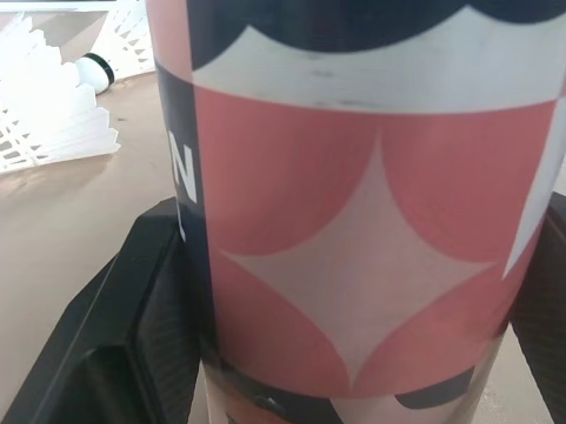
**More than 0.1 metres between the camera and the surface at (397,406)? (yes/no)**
no

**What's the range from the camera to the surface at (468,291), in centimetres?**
Looks like 6 centimetres.

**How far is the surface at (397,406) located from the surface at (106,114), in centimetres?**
About 20 centimetres.

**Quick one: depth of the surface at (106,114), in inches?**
9 inches, roughly.

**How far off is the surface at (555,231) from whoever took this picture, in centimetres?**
7 centimetres.

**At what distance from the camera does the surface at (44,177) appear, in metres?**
Looks like 0.22 metres.

